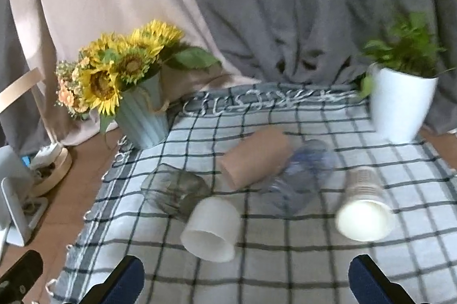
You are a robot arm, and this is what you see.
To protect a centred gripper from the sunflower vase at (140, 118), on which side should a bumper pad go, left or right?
left
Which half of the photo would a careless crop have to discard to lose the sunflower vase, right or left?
left
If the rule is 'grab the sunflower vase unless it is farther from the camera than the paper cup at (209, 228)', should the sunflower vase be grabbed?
no
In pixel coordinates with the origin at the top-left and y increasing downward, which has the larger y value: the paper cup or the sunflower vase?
the paper cup
